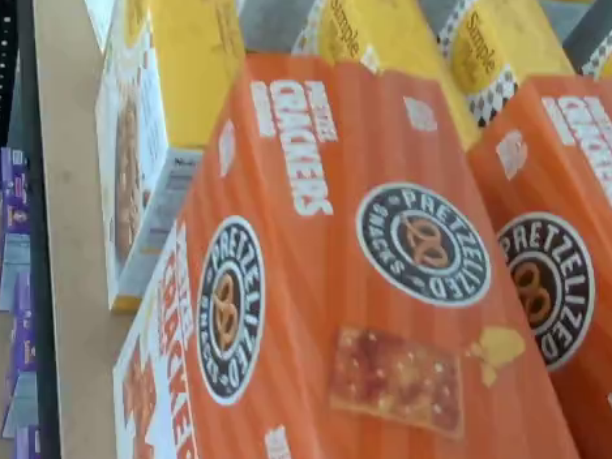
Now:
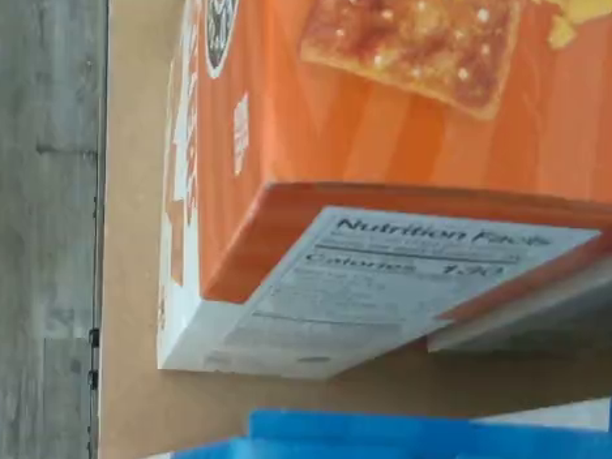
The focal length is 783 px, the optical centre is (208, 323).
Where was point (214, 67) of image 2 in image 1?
[223, 396]
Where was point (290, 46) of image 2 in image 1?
[321, 397]
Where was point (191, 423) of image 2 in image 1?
out of view
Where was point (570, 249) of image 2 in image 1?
out of view
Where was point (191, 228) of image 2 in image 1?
out of view
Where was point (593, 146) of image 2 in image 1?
[527, 450]
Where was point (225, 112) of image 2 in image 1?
[249, 434]
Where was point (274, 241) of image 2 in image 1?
out of view
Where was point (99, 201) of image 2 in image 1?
out of view
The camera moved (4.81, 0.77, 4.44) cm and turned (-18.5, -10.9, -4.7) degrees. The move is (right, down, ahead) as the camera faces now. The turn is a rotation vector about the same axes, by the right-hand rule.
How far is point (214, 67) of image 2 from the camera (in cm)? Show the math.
Same point in image 1: (223, 396)
Lens distortion: small
Corrected for the turn = (223, 396) rotated by (18.5, 10.9, 4.7) degrees = (382, 145)
Parallax in x = 382 − 214 = 168 px
Pixels from centre = 382 − 208 = 174 px
Depth = (focal length × move right − pixels from centre × move ahead) ÷ parallax = (783 × 4.81 − 174 × 4.44) ÷ 168 = (3766.23 − 772.56) ÷ 168 = 2993.67 ÷ 168 = 17.8 cm
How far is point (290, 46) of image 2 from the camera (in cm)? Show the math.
Same point in image 1: (321, 397)
Lens distortion: small
Corrected for the turn = (321, 397) rotated by (18.5, 10.9, 4.7) degrees = (488, 154)
Parallax in x = 488 − 290 = 198 px
Pixels from centre = 488 − 208 = 280 px
Depth = (focal length × move right − pixels from centre × move ahead) ÷ parallax = (783 × 4.81 − 280 × 4.44) ÷ 198 = (3766.23 − 1243.2) ÷ 198 = 2523.03 ÷ 198 = 12.7 cm
